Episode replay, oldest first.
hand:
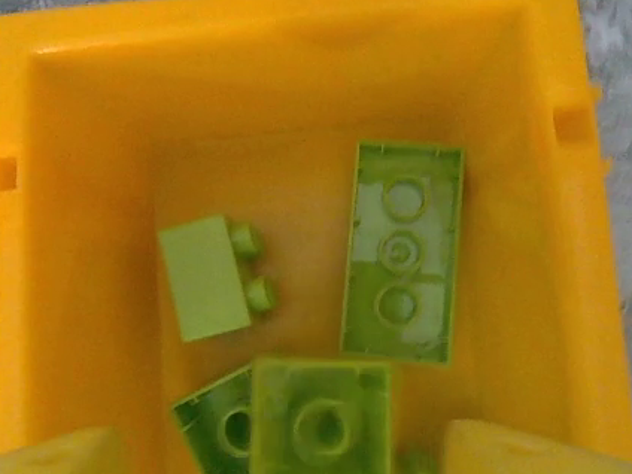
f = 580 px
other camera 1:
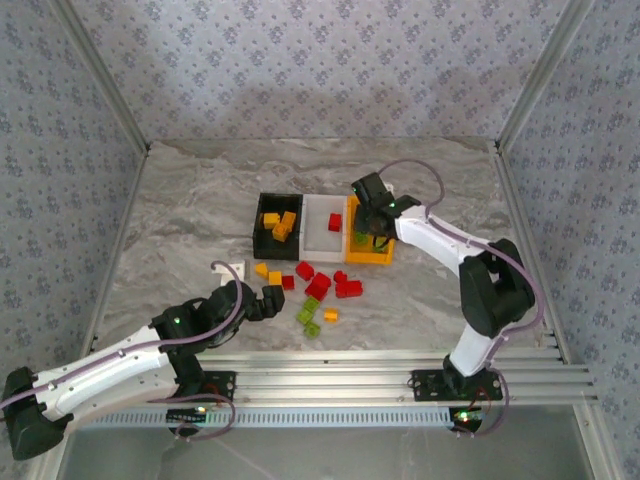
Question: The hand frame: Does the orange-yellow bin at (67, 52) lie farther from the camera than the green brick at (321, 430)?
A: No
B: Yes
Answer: A: No

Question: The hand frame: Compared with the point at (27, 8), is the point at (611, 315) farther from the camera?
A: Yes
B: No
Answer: B: No

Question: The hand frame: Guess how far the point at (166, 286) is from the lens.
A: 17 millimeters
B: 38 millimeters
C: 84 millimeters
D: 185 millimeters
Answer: D: 185 millimeters

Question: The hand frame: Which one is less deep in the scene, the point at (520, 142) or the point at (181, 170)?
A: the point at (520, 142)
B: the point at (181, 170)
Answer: A: the point at (520, 142)

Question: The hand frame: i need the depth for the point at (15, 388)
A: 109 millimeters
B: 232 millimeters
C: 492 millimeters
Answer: A: 109 millimeters

